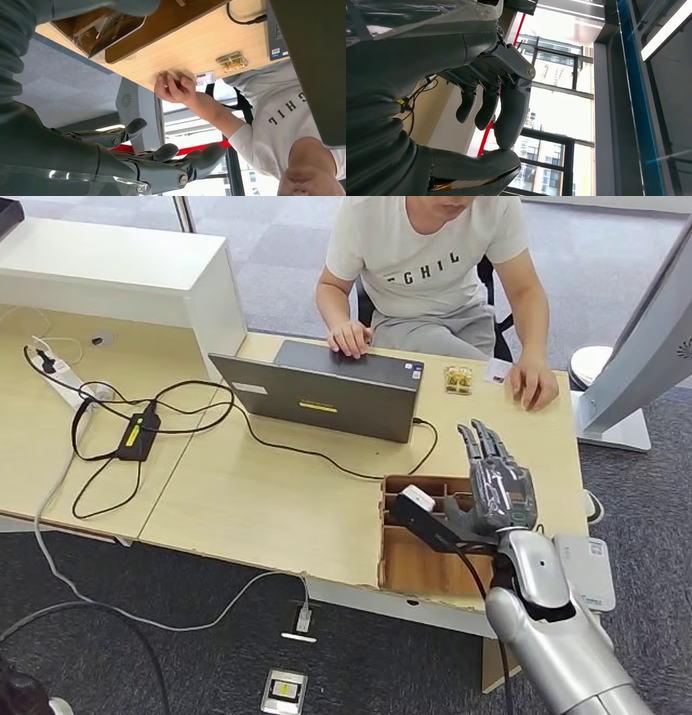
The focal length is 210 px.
Which of the two, the card at (205, 77) or the spot at pixel (271, 153), is further from the camera? -> The spot at pixel (271, 153).
Which of the two, the spot at pixel (101, 76) or the spot at pixel (187, 115), is further from the camera? -> The spot at pixel (187, 115).
Which of the two, the spot at pixel (128, 30) or the spot at pixel (242, 37), is further from the camera? -> The spot at pixel (242, 37).
Which of the two, the spot at pixel (242, 2) or the spot at pixel (205, 187), is further from the camera? -> The spot at pixel (205, 187).
Please compute the straight-line distance between the card at (205, 77) and the spot at pixel (271, 153). -> 0.404 m.
How long would a straight line from the spot at pixel (242, 2) to the spot at pixel (101, 76) be? -> 1.965 m.
